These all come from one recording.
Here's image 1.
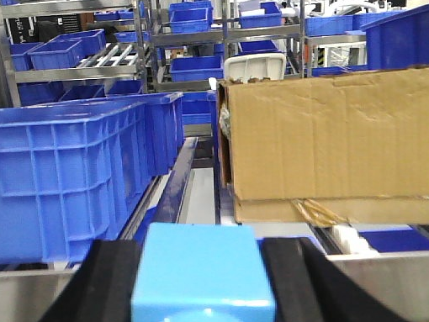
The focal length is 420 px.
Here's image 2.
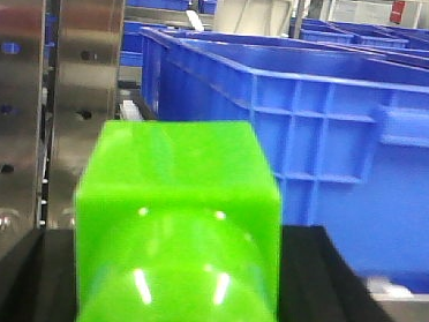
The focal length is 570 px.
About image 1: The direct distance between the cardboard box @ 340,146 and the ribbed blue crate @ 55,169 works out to thirty-four centimetres.
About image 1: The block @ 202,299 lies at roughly nine centimetres from the camera.
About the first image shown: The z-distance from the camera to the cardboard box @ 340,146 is fifty-two centimetres.
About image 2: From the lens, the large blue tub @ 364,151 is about forty-five centimetres away.
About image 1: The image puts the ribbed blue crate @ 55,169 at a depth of forty-three centimetres.
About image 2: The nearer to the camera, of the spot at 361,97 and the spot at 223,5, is the spot at 361,97.
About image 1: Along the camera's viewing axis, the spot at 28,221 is forty-five centimetres out.
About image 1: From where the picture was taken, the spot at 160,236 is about eleven centimetres away.
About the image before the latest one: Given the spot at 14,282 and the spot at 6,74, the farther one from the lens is the spot at 6,74.
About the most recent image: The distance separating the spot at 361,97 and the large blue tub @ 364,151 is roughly four centimetres.
